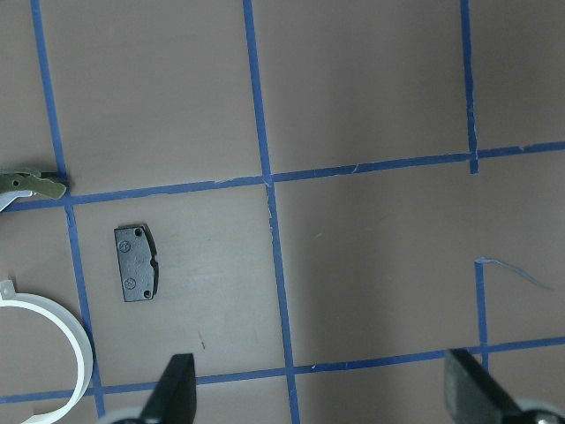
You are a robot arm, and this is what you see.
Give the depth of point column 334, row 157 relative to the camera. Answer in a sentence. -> The picture puts point column 334, row 157 at a depth of 481 mm.
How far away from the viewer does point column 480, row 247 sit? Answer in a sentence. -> Seen from the camera, point column 480, row 247 lies at a depth of 491 mm.
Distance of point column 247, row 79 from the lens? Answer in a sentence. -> In this image, the depth of point column 247, row 79 is roughly 472 mm.
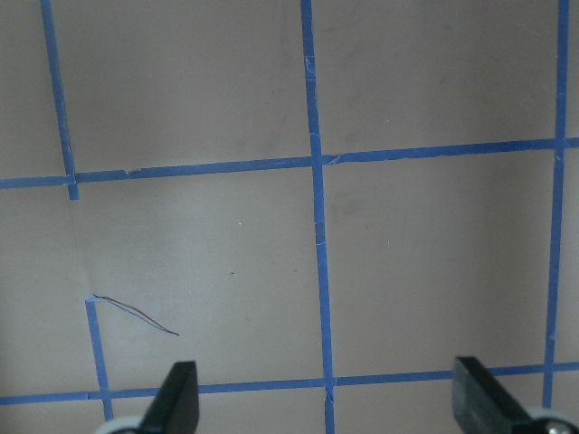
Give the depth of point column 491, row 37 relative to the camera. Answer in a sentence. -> The picture puts point column 491, row 37 at a depth of 393 mm.
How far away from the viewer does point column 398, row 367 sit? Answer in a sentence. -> Seen from the camera, point column 398, row 367 lies at a depth of 455 mm.
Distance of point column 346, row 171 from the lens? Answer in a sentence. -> In this image, the depth of point column 346, row 171 is roughly 417 mm.
